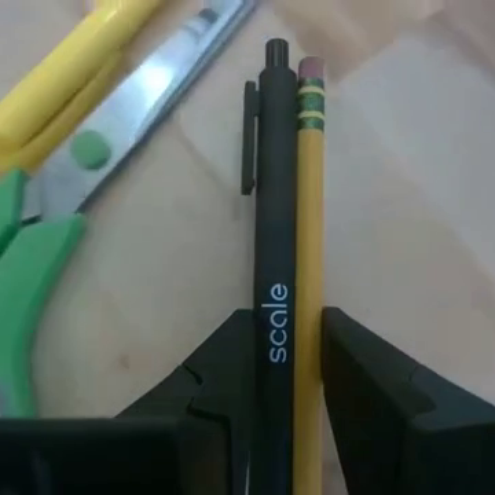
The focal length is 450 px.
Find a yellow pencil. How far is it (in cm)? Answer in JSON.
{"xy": [311, 95], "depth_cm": 11.4}
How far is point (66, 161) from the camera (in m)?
0.124
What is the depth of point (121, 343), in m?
0.121
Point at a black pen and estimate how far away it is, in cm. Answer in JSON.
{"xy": [271, 101], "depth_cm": 11.3}
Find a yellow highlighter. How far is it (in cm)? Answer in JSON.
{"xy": [66, 84], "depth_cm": 12.2}
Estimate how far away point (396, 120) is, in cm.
13.1
